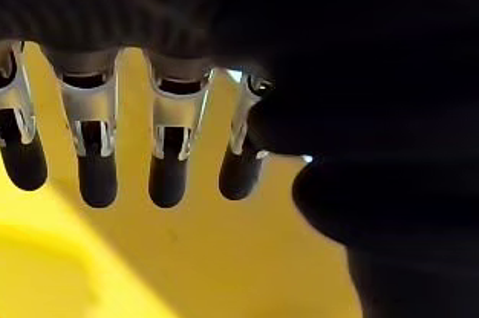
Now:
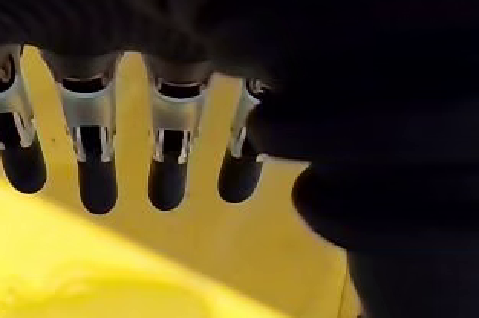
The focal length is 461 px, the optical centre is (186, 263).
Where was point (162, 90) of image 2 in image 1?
on the gripper
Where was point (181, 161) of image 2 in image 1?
on the gripper
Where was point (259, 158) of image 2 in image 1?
on the gripper
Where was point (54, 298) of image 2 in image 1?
out of view
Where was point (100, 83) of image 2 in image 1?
on the gripper
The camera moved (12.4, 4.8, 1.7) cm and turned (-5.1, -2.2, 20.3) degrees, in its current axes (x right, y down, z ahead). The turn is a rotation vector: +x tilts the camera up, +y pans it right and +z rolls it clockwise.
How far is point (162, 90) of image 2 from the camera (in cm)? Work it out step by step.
In image 1: it moves with the camera, so can't triangulate
Depth ~ 12.5 cm
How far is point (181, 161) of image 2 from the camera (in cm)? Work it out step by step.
In image 1: it moves with the camera, so can't triangulate
Depth ~ 17.0 cm
